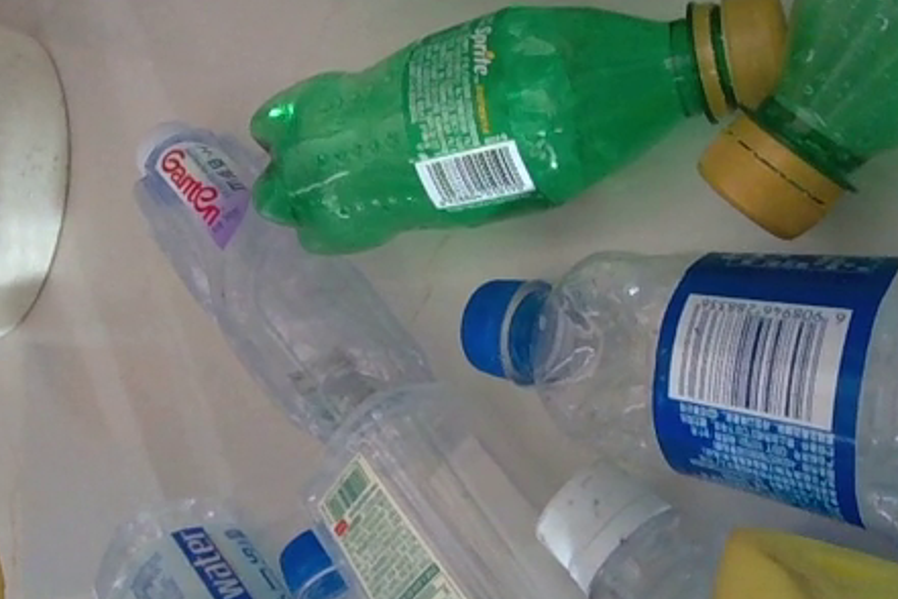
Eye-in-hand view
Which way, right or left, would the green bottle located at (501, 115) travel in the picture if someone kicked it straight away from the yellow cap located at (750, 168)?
left
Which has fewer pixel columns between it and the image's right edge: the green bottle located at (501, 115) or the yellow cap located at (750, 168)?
the yellow cap
